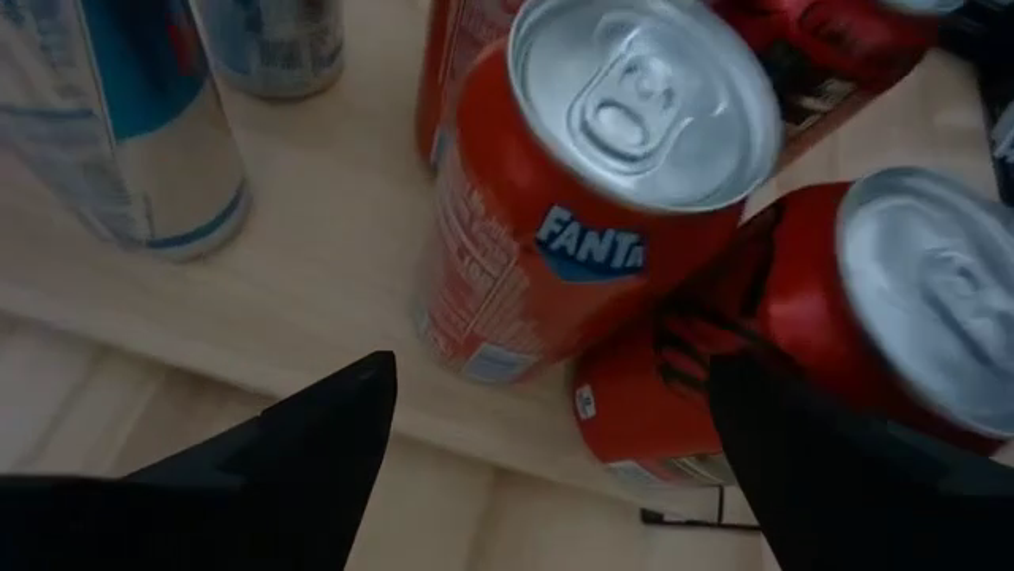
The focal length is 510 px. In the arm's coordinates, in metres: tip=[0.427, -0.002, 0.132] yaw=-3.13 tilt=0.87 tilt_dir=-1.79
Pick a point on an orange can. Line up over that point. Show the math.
Orange can: pixel (594, 206)
Spot straight below the gripper: (477, 453)
Offset right in the picture ~ -0.004 m
Offset up in the picture ~ 0.020 m
Picture right, in the arm's axes = (cos(yaw), sin(yaw)) = (cos(-3.13), sin(-3.13)) = (-1.000, -0.012)
Picture up, in the arm's axes = (-sin(yaw), cos(yaw)) = (0.012, -1.000)
Move = offset right * picture right + offset up * picture up = -0.004 * (-1.000, -0.012) + 0.020 * (0.012, -1.000) = (0.004, -0.020) m
Target = tip + move = (0.427, -0.002) + (0.004, -0.020) = (0.431, -0.022) m
Length of the move = sqrt(0.004**2 + (-0.020)**2) = 0.02040 m
Lined up already (within 0.02 m)? 0.02040 >= 0.02, so no
